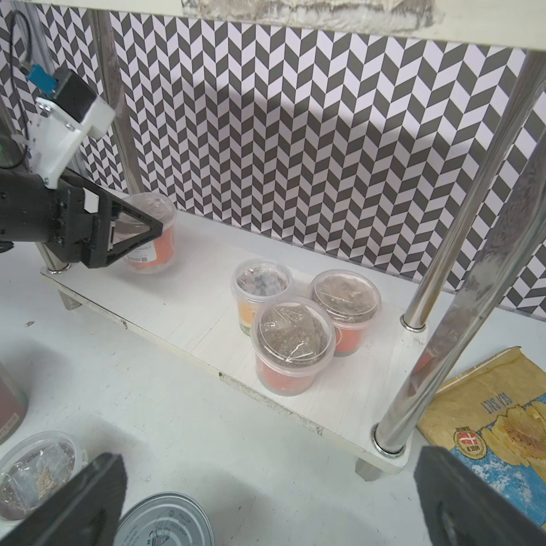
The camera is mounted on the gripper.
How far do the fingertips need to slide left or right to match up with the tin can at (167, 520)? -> left by 6.2 cm
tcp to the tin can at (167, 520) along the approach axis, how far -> 5.7 cm
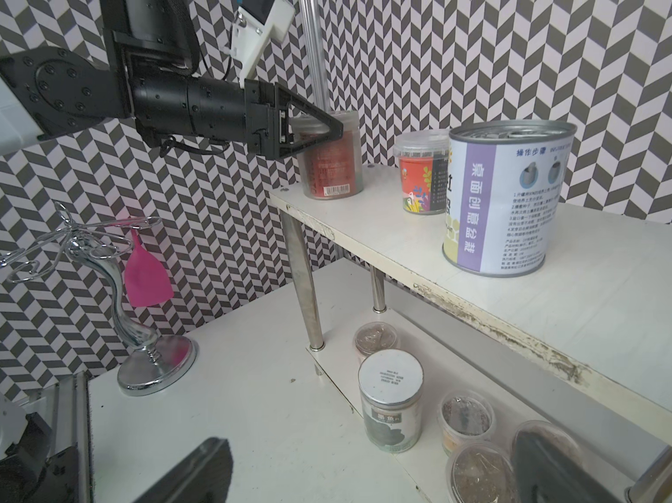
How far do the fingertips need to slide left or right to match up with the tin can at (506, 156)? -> right by 8.5 cm
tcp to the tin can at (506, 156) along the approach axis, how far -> 11.9 cm
